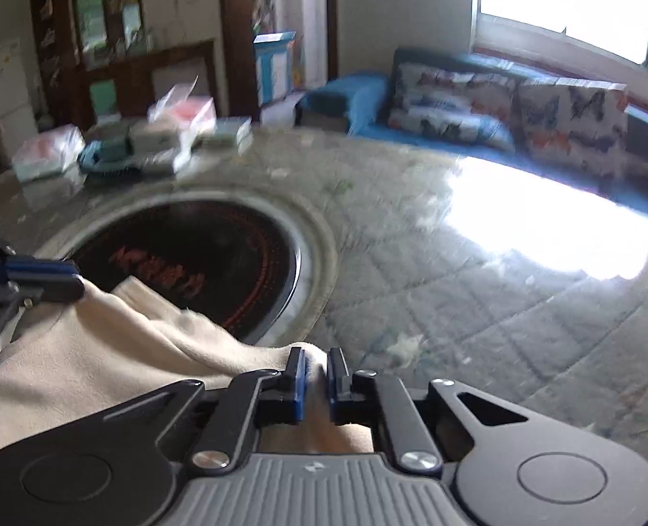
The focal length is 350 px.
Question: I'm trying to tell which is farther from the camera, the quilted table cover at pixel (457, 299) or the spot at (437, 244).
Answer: spot at (437, 244)

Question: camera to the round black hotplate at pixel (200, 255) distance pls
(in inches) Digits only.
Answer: 11.1

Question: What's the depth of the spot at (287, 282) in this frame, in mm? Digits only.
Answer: 254

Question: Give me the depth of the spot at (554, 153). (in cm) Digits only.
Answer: 134.2

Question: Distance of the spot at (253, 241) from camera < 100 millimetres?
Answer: No.

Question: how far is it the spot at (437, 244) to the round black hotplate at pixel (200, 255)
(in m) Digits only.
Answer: 0.199

